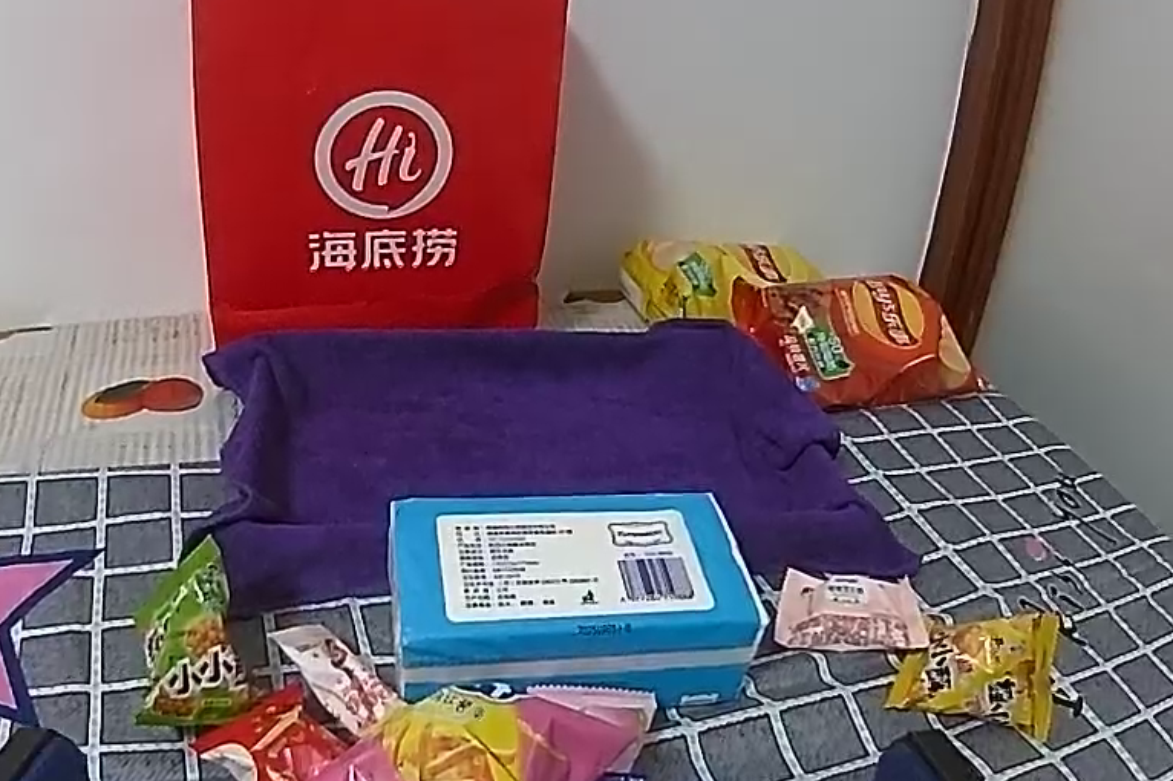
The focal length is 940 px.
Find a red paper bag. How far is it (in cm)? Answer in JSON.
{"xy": [375, 98], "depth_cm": 52.8}
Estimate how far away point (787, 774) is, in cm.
38.8
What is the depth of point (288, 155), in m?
0.539
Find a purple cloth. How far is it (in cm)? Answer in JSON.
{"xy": [349, 423], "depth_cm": 57.6}
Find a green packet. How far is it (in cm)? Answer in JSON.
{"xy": [196, 673], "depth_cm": 36.7}
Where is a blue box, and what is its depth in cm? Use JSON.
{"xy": [512, 590], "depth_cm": 38.9}
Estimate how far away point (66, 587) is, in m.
0.446
